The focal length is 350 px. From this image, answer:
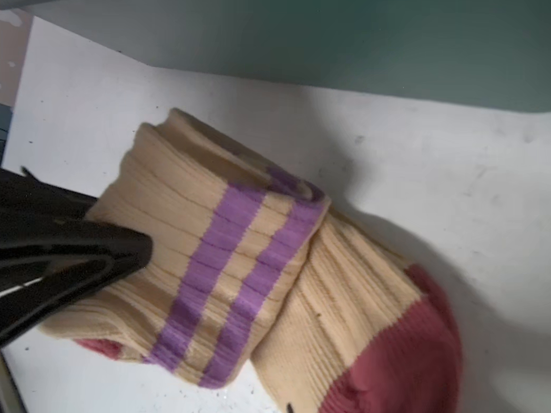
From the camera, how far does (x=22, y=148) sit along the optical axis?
511mm

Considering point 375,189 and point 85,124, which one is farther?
point 85,124

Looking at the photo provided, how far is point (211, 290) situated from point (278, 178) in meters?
0.048

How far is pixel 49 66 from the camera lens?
1.566 feet

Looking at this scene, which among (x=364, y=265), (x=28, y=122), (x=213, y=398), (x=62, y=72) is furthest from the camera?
(x=28, y=122)

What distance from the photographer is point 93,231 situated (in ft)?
0.404

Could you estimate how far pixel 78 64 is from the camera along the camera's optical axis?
0.403m

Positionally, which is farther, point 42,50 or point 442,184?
point 42,50

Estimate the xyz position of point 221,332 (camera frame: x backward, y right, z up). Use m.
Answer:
(-0.137, -0.020, -0.046)

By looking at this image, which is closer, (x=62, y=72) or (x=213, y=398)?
(x=213, y=398)

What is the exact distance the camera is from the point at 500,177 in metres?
0.099

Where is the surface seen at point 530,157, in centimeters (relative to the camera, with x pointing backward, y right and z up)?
(-9.4, 7.5, 1.4)

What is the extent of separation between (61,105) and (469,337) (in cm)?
44.7

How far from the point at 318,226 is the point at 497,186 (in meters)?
0.058

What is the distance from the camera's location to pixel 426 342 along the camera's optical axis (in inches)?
3.90

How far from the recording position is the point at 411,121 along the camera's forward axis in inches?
4.87

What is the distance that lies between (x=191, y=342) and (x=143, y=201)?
0.167 ft

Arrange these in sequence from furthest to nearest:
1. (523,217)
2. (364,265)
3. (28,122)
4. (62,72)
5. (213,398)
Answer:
(28,122), (62,72), (213,398), (364,265), (523,217)

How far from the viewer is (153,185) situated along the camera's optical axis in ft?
0.421

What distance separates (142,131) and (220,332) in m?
0.073

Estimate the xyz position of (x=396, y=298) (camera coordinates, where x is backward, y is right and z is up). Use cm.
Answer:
(-10.6, 3.9, -2.8)

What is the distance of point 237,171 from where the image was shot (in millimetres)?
120

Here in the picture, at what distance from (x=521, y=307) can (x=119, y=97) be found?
1.040 ft
